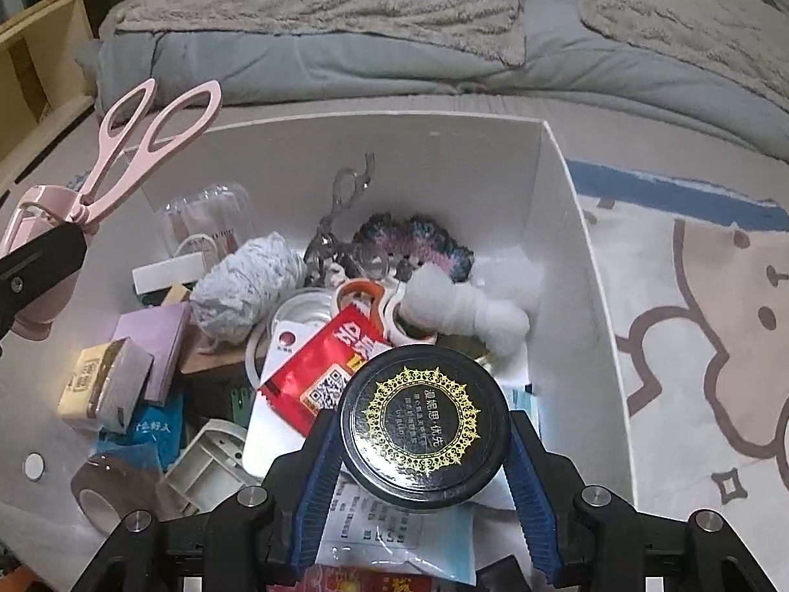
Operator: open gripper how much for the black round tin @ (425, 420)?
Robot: 45 mm
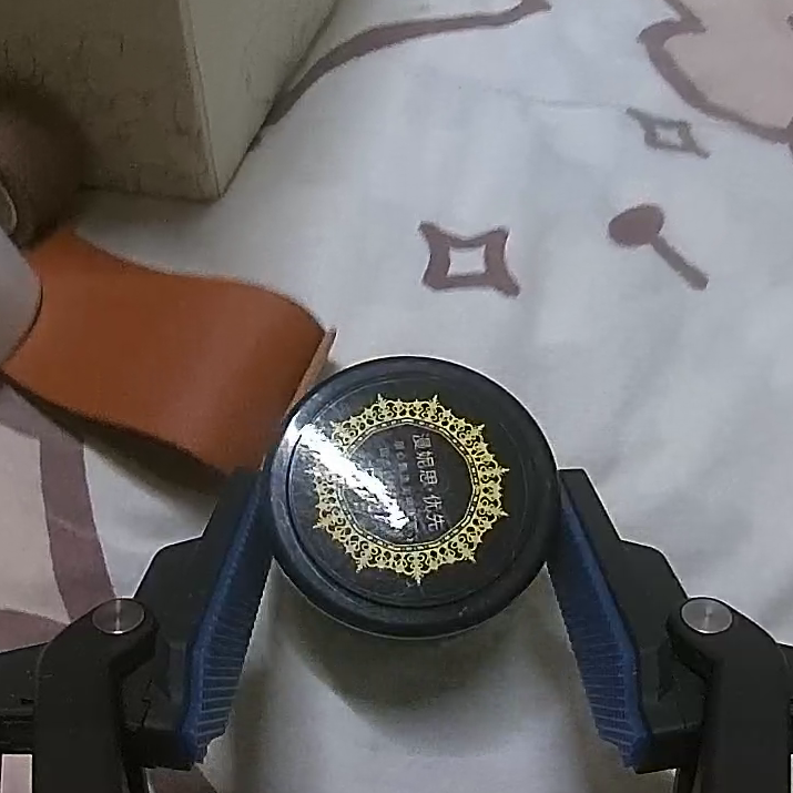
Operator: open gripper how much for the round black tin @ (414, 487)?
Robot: 45 mm
